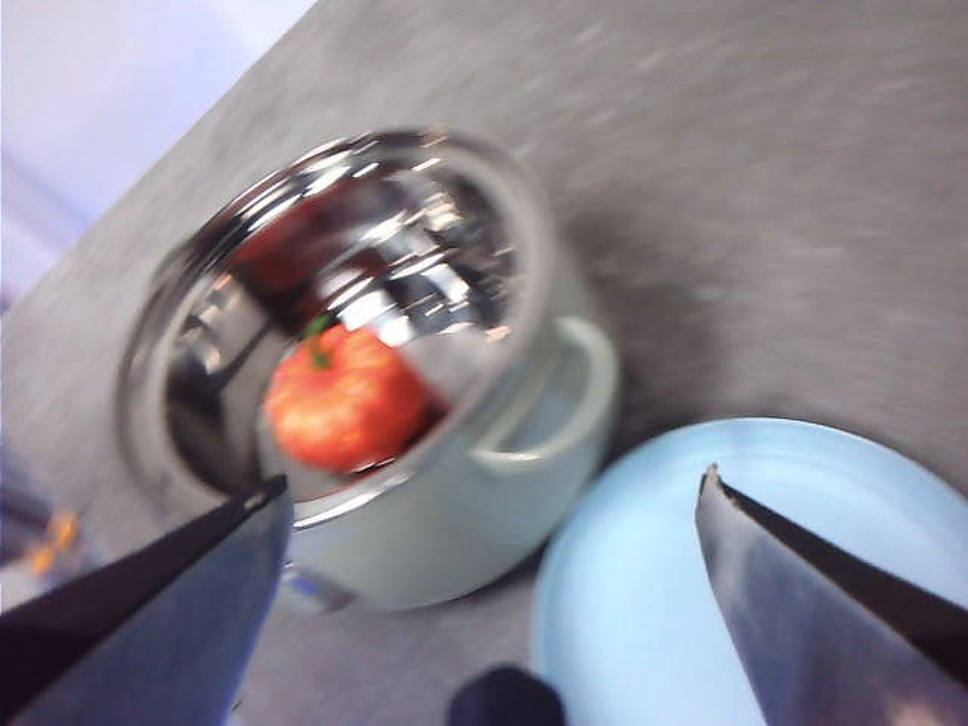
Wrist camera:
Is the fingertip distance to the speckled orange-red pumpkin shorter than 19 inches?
Yes.

